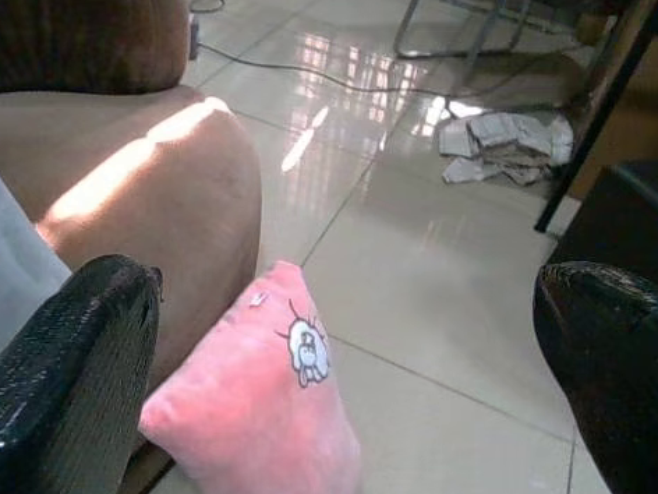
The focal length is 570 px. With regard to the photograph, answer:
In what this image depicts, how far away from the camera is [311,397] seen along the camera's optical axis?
0.646 metres

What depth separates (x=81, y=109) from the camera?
0.771 metres

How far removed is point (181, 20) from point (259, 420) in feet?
1.883

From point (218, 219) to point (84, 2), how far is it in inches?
14.40

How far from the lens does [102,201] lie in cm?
61.2

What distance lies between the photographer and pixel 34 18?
0.749 m

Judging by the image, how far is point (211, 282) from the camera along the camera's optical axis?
630 mm

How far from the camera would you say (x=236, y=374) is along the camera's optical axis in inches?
22.40

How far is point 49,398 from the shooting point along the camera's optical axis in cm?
6.0

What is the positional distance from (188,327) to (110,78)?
434 mm

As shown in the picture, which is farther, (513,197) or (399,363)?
(513,197)

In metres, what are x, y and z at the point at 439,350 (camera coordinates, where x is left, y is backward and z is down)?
(-0.197, -1.035, 0.187)

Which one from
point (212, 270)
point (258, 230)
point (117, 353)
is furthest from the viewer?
point (258, 230)

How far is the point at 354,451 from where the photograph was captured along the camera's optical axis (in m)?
0.771

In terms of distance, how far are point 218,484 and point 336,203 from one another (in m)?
0.789

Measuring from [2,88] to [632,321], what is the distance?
3.009 ft

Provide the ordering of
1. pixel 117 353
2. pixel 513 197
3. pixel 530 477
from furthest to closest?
pixel 513 197 > pixel 530 477 > pixel 117 353

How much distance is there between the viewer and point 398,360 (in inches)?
39.67

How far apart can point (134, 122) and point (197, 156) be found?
0.114 m

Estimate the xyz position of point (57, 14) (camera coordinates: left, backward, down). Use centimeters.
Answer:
(37.0, -75.0, -31.6)

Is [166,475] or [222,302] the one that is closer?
[222,302]

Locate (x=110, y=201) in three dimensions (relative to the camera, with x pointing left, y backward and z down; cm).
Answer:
(24.2, -61.5, -5.0)
